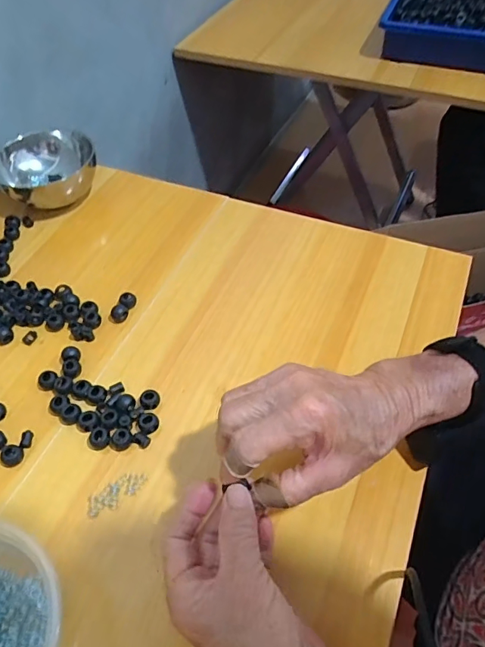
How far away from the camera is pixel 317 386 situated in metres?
0.284

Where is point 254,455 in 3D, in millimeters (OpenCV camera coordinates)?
(7, 78, 270)

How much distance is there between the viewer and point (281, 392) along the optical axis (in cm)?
28.5

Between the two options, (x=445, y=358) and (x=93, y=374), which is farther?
(x=93, y=374)

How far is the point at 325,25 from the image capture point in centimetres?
107.8

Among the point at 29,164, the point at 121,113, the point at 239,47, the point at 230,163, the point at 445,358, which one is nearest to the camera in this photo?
the point at 445,358

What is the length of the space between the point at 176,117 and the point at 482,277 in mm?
740

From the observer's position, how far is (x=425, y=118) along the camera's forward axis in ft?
3.944

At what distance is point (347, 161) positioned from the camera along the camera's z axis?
111.6cm

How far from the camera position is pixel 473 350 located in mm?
325

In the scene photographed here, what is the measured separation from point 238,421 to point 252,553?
0.249ft

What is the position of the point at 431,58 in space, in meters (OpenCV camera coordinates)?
(0.314, -0.441, 0.802)

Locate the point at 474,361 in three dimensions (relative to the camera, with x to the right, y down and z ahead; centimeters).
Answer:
(16.2, 2.7, 32.6)

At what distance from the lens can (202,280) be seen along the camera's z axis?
1.697 ft

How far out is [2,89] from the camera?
612mm

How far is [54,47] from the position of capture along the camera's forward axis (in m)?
0.669

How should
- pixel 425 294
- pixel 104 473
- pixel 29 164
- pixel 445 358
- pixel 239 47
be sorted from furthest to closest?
1. pixel 239 47
2. pixel 29 164
3. pixel 425 294
4. pixel 104 473
5. pixel 445 358

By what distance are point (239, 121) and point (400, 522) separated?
1.405 metres

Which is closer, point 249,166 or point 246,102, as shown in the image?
point 246,102

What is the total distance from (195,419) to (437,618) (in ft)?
0.833

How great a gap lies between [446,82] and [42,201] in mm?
663

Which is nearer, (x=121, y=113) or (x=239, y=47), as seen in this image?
(x=121, y=113)

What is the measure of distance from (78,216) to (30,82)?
22.1 cm
